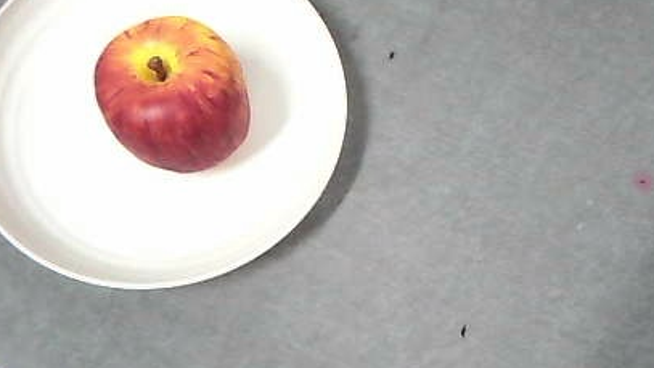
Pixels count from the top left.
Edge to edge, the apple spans 0.069 m.
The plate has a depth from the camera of 0.383 m.
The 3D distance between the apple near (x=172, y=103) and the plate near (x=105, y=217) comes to 0.084 m.
